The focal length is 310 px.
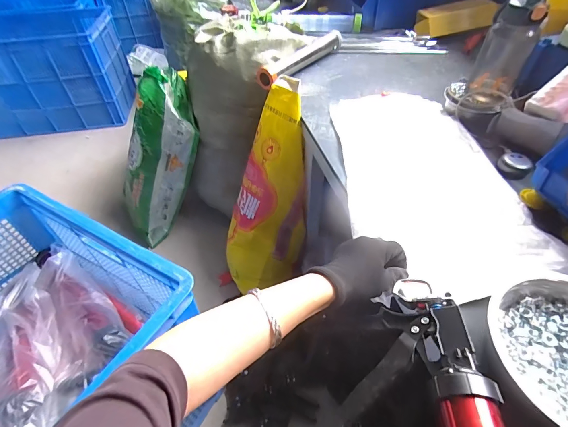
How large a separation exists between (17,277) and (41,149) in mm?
1162

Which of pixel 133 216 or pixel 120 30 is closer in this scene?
pixel 133 216

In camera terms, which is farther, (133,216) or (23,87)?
(23,87)

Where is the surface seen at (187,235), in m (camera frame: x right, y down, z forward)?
(-0.365, 0.082, 1.192)

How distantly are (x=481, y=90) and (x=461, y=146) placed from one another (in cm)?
13.1

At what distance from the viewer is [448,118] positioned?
713 mm

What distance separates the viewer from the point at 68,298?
714mm

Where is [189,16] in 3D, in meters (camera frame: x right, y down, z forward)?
(-0.459, -0.952, 1.524)

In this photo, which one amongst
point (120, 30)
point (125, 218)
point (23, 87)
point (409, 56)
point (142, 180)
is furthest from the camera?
point (120, 30)

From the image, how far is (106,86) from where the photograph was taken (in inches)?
66.32

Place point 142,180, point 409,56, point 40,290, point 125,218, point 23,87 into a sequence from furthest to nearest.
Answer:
point 23,87, point 125,218, point 142,180, point 409,56, point 40,290

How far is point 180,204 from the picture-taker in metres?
1.181

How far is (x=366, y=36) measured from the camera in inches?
44.09

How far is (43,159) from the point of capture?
5.190 ft

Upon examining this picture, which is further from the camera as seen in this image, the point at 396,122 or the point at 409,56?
the point at 409,56

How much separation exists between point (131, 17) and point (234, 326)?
2599 millimetres

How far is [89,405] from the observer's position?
233mm

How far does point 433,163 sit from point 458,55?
0.517m

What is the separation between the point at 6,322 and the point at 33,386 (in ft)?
0.646

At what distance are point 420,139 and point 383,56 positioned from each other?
47.3cm

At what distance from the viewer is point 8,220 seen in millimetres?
730

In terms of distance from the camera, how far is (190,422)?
2.627 ft

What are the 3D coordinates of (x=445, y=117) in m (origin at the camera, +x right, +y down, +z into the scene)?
(0.366, -0.218, 0.714)
